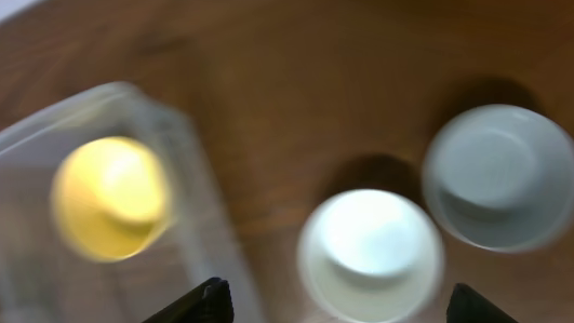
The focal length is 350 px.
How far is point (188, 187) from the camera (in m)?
0.38
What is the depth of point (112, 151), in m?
0.33
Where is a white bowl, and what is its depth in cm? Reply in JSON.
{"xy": [505, 184], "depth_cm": 32.3}
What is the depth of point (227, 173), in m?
0.37
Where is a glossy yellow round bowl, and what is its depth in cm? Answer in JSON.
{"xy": [111, 194], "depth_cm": 34.3}
